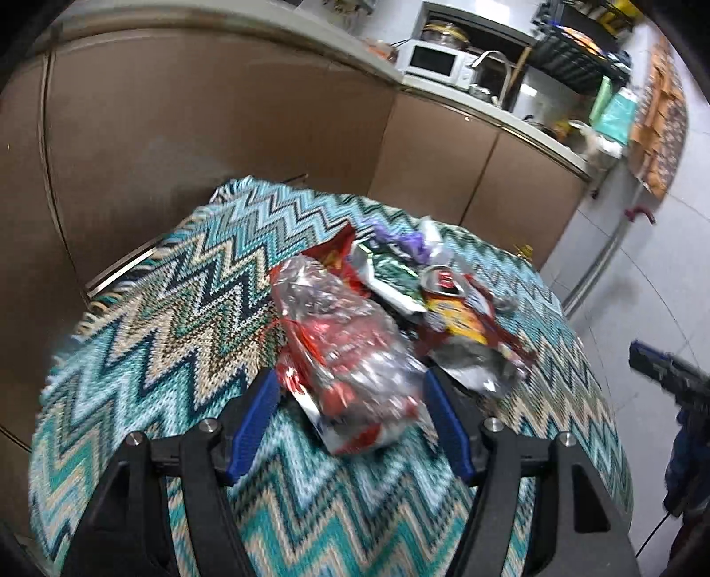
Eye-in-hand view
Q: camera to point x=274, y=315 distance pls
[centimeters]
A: 22.9
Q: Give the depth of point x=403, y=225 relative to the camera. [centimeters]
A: 41.8
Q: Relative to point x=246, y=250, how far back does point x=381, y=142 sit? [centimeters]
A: 75.2
